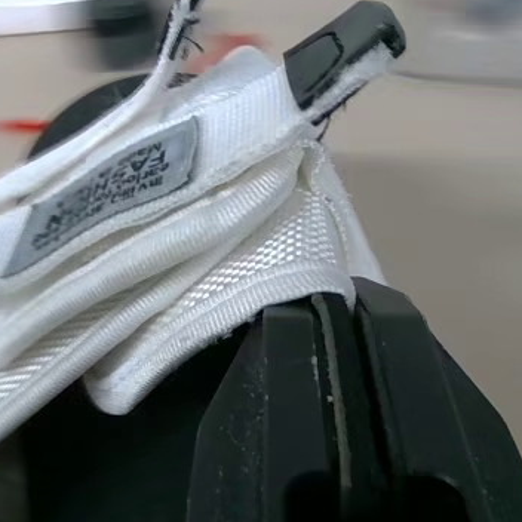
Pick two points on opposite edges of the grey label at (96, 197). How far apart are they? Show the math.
Physical size ≈ 3.9 cm
Opposite edges: (18, 238), (196, 146)
Apparent size = √((196 - 18)² + (238 - 146)²) = 200 px
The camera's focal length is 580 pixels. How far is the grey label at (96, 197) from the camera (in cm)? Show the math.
Distance from the camera = focal length × physical size / apparent size = 580 × 3.9 / 200 = 11.3 cm
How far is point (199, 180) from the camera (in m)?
0.098
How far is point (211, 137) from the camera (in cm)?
10.6
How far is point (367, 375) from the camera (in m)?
0.067
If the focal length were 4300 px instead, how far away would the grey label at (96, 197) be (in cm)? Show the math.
Distance from the camera = focal length × physical size / apparent size = 4300 × 3.9 / 200 = 83.8 cm
